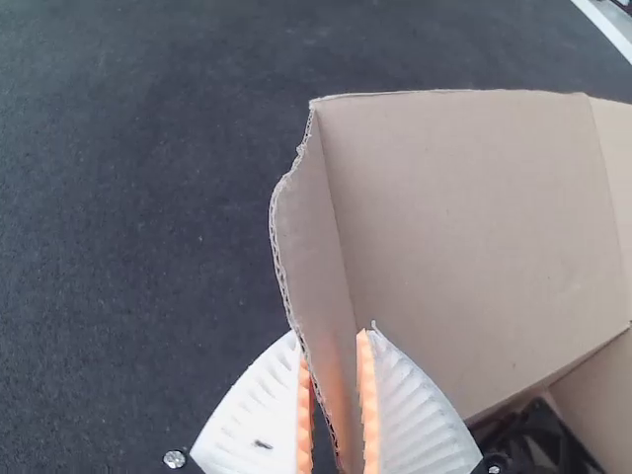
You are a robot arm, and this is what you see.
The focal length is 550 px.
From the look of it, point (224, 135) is 38.2 cm from the camera.
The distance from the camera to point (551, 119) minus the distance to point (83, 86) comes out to -15.0 cm.
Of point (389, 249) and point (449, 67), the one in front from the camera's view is point (389, 249).
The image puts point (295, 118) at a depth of 41.2 cm.
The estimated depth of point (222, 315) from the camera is 30.1 cm.
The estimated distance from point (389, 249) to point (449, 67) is 39.2 cm.
